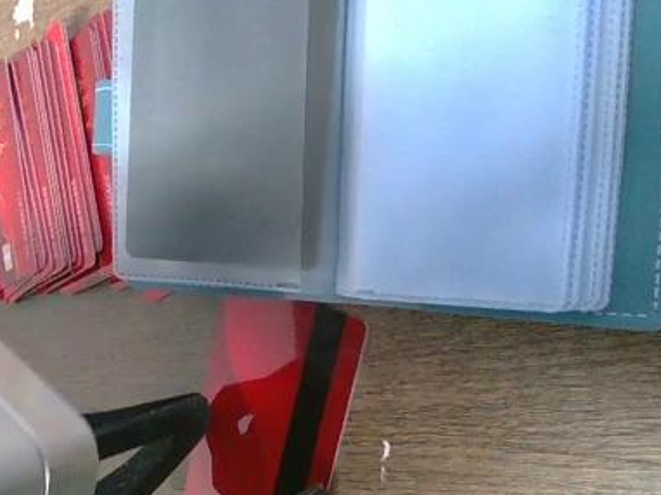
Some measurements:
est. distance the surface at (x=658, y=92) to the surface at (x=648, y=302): 4 centimeters
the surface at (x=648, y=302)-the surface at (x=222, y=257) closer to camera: the surface at (x=648, y=302)
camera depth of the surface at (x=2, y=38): 29 centimeters
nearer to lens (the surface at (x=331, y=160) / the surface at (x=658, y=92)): the surface at (x=658, y=92)
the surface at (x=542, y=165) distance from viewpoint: 15 centimeters
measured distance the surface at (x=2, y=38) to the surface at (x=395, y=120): 20 centimeters
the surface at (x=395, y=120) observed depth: 17 centimeters
